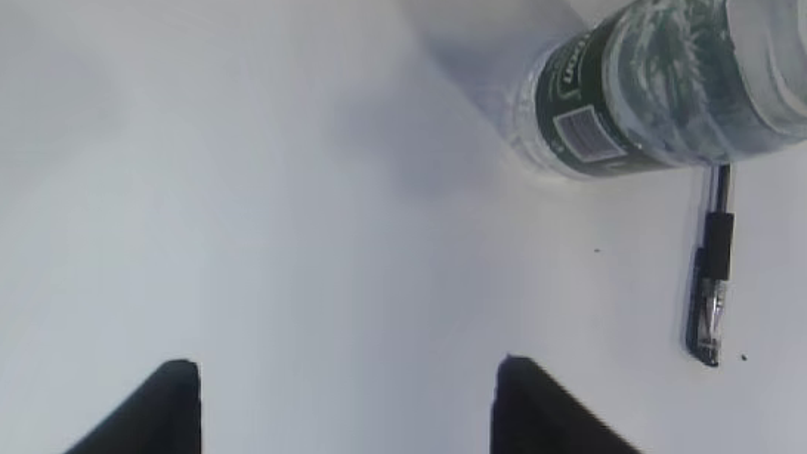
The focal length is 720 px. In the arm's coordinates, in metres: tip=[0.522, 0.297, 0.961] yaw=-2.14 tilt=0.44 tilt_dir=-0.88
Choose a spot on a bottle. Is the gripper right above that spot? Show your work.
Bottle: at (690, 77)
Spot straight below the gripper: (277, 317)
Offset right in the picture ≈ 0.106 m
Offset up in the picture ≈ 0.077 m
Picture right, in the arm's axes = (cos(yaw), sin(yaw)) = (cos(-2.14), sin(-2.14)) = (-0.539, -0.842)
Picture up, in the arm's axes = (-sin(yaw), cos(yaw)) = (0.842, -0.539)
Move = offset right × picture right + offset up × picture up = 0.106 × (-0.539, -0.842) + 0.077 × (0.842, -0.539) = (0.008, -0.131) m
Target = tip + move = (0.522, 0.297) + (0.008, -0.131) = (0.530, 0.166) m
Length of the move = √(0.008² + (-0.131)²) = 0.131 m
Lined up (within 0.02 m)? 0.131 ≥ 0.02, so no
